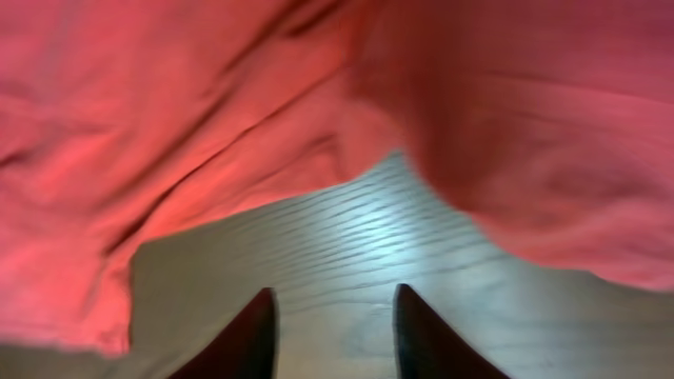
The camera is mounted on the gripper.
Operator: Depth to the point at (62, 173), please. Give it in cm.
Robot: ~23.7 cm
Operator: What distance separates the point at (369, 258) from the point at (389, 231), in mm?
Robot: ~25 mm
